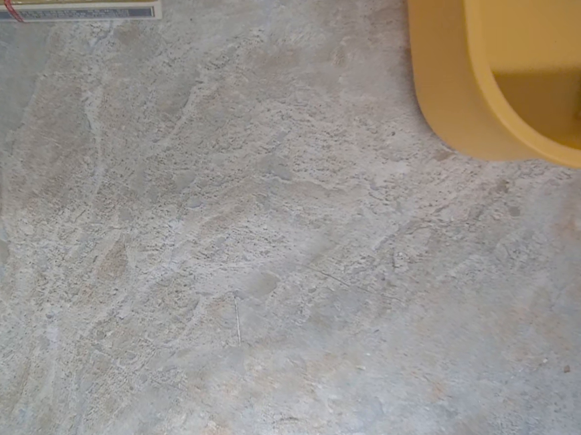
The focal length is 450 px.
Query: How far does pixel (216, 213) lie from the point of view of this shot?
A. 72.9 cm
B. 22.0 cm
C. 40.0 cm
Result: B. 22.0 cm
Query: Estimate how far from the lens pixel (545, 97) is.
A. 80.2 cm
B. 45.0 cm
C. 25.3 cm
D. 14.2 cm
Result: C. 25.3 cm
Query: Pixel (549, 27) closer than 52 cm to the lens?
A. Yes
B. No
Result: A. Yes
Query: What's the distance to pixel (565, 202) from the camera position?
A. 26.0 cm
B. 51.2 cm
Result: A. 26.0 cm
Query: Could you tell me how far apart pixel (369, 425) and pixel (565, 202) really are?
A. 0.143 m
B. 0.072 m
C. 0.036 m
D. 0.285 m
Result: A. 0.143 m
